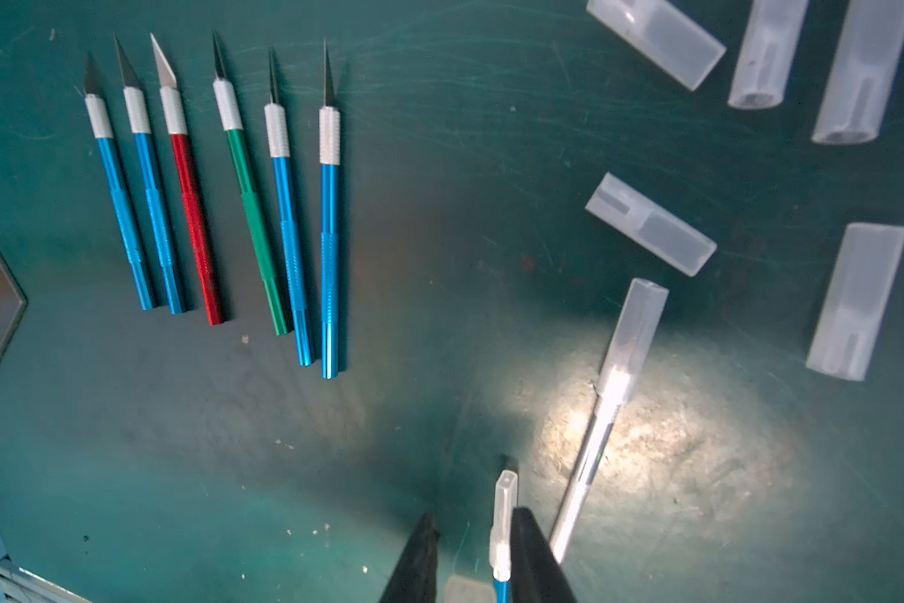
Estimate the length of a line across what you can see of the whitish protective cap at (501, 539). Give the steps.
Real span ≈ 5.1 cm
Opposite edges: (498, 579), (507, 470)
Apparent span = √((507 − 498)² + (579 − 470)²) = 109 px
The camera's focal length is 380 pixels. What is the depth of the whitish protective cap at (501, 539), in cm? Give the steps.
Depth = focal length × real span ÷ apparent span = 380 × 5.1 ÷ 109 = 17.8 cm
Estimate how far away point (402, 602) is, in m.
0.067
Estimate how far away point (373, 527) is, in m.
0.209
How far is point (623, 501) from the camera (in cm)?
15.4
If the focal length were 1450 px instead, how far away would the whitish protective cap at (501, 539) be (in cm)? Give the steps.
Depth = focal length × real span ÷ apparent span = 1450 × 5.1 ÷ 109 = 67.8 cm
